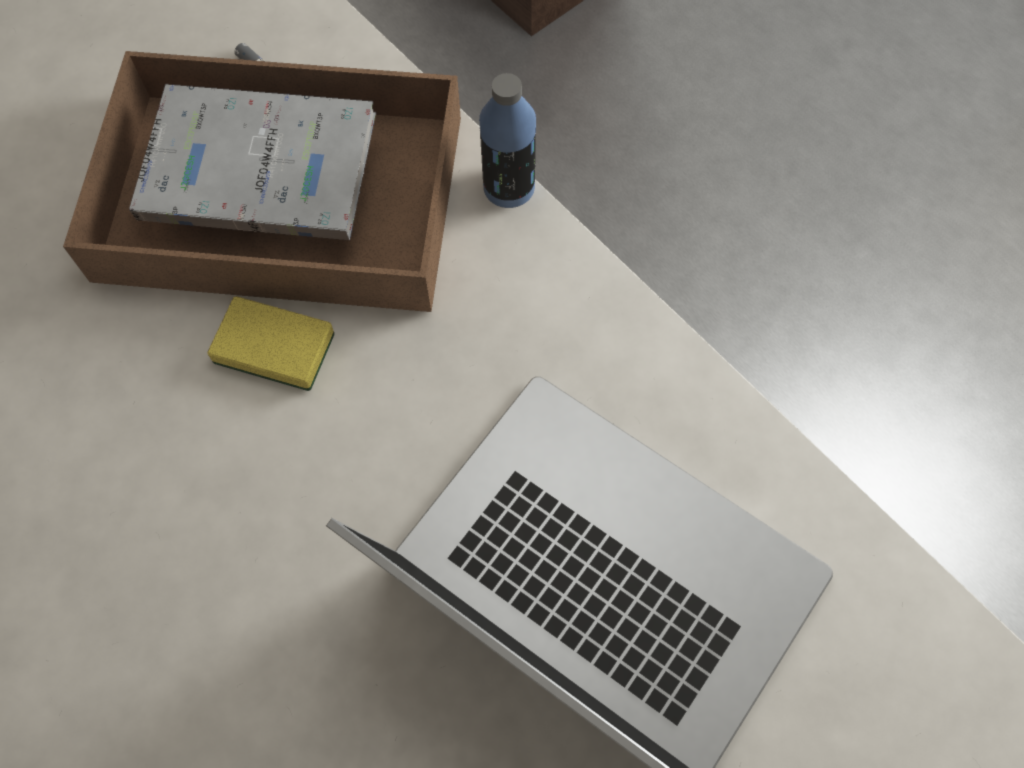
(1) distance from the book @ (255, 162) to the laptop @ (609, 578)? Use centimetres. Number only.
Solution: 57.9
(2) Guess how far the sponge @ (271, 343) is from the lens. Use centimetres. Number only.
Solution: 111.6
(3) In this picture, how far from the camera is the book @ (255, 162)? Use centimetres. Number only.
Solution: 115.3
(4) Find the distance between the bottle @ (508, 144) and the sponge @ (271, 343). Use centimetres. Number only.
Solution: 32.2
